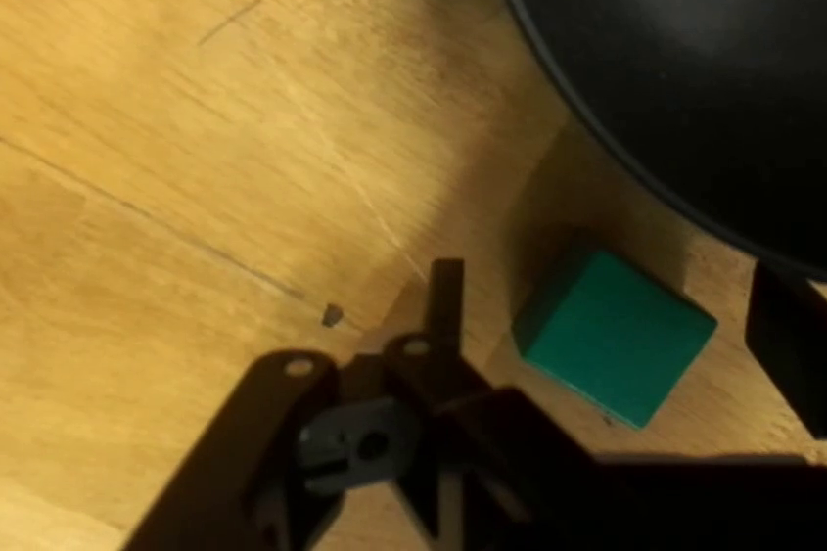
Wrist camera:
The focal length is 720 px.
Operator: would the green block @ (x=620, y=341) be more than 2 inches across
Robot: no
Operator: Give an estimate of the distance between the black bowl @ (x=782, y=43) and the green block @ (x=620, y=341). Round it.
Robot: 3 inches
